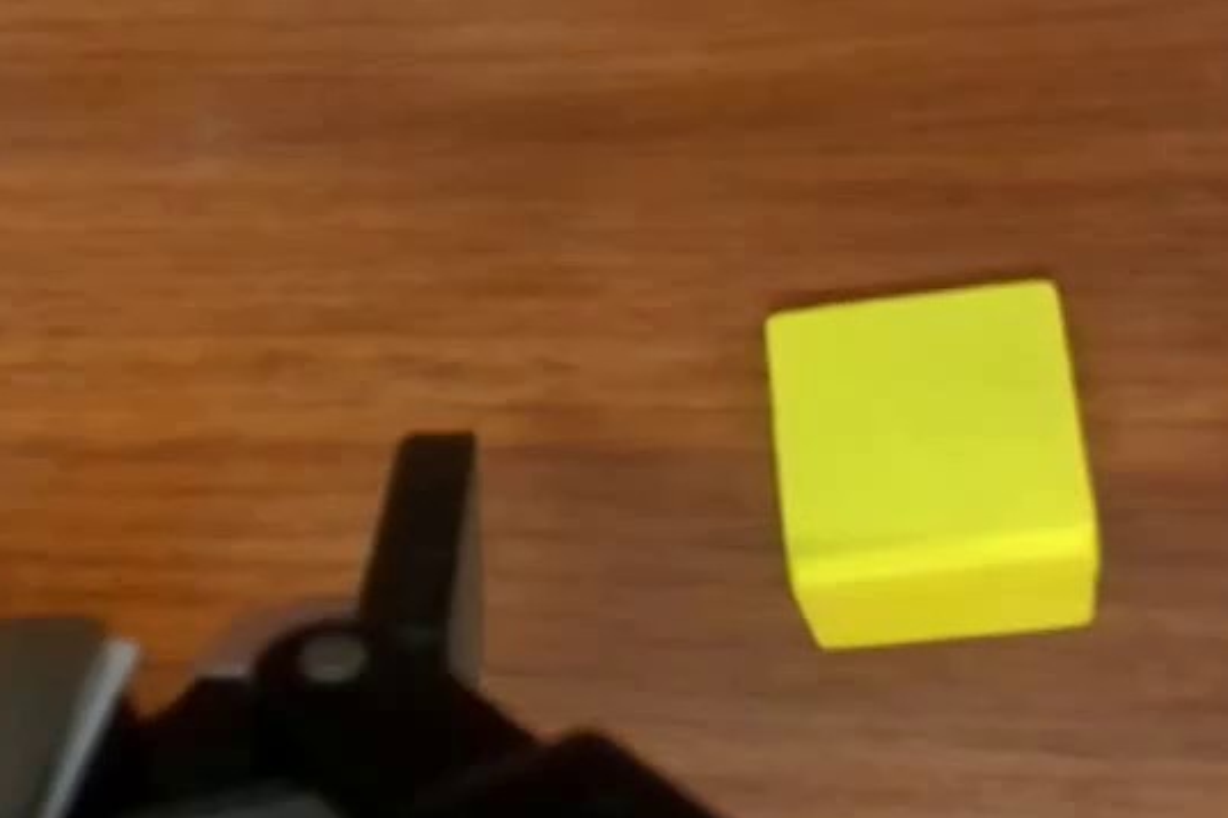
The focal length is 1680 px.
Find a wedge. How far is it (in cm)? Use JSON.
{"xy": [931, 457], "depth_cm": 16.9}
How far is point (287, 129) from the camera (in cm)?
17.6
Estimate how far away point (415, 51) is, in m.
0.172
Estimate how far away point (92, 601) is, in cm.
19.7
